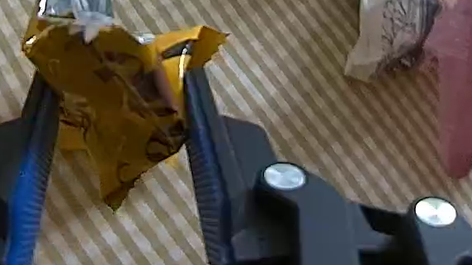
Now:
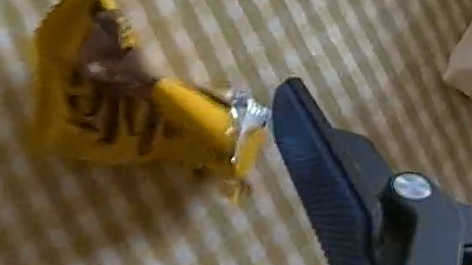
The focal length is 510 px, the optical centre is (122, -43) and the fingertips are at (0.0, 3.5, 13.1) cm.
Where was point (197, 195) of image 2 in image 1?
[149, 168]
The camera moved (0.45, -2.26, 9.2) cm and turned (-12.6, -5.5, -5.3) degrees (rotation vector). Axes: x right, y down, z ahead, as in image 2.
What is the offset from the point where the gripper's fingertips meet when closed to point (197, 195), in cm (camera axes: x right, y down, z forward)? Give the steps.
Same point in image 1: (149, 168)
Lens distortion: large, but it has little effect on this depth
Corrected for the turn = (149, 168) rotated by (12.6, 5.5, 5.3) degrees = (182, 51)
Parallax in y = 51 − 195 = -144 px
Pixels from centre = 51 − (-43) = 94 px
Depth = (focal length × move down − pixels from centre × move ahead) ÷ parallax = (510 × (-2.26) − 94 × 9.2) ÷ (-144) = (-1152.6 − 864.8) ÷ (-144) = -2017.4 ÷ (-144) = 14.0 cm
Right of the camera ≈ 2.3 cm
Down from the camera ≈ 7.1 cm
Offset = (right, down, depth) − fingertips = (2.3, 7.1, 14.0) − (0.0, 3.5, 13.1) = (2.3, 3.6, 0.9) cm
Is that point where the fingertips would close? no
